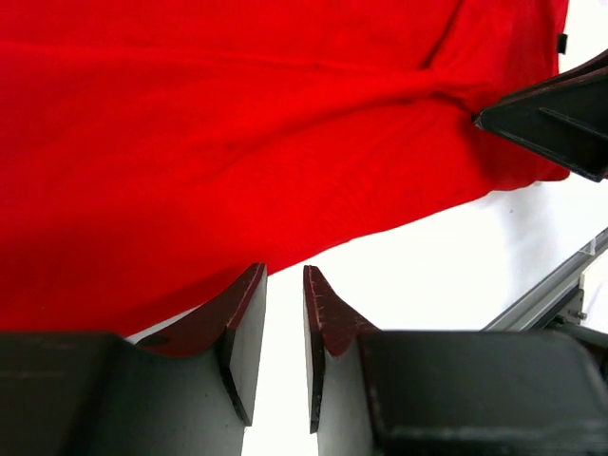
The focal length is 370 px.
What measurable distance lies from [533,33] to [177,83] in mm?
303

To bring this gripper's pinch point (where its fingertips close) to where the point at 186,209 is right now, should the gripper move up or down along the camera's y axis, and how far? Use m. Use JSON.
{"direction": "up", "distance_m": 0.026}

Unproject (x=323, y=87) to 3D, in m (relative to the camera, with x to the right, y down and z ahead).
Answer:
(0.014, -0.073, 0.190)

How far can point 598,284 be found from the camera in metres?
0.55

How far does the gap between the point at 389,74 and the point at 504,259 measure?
0.23 meters

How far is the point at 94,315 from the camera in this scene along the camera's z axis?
14.4cm

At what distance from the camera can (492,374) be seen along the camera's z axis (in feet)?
0.10

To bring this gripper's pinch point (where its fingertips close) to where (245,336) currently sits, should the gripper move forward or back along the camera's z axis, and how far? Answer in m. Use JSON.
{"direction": "back", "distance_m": 0.053}

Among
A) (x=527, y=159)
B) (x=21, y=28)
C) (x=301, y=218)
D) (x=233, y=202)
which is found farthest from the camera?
(x=527, y=159)

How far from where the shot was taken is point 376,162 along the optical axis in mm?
222

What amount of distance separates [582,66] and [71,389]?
30.9 centimetres

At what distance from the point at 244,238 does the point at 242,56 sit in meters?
0.08

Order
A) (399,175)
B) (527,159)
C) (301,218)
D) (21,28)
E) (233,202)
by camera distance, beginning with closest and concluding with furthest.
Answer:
(21,28)
(233,202)
(301,218)
(399,175)
(527,159)

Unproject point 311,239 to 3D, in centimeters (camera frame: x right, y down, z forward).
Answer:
(0.8, 0.4, 20.2)

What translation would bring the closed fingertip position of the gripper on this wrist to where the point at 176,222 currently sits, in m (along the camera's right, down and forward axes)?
(-0.046, -0.020, 0.008)

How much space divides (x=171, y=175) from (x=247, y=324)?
0.267 ft

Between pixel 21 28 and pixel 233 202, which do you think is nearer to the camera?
pixel 21 28

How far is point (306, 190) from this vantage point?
0.639ft

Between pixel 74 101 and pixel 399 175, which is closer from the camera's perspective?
pixel 74 101

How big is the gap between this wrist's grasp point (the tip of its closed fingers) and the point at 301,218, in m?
0.05

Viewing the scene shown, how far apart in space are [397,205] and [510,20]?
0.17 meters

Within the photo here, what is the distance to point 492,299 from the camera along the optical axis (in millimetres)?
357

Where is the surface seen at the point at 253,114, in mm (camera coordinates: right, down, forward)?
(-20, -53, 170)

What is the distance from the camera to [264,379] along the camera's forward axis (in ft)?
0.67

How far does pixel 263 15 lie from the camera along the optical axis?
165mm

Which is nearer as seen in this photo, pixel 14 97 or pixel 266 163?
pixel 14 97

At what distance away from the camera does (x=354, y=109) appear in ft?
0.68
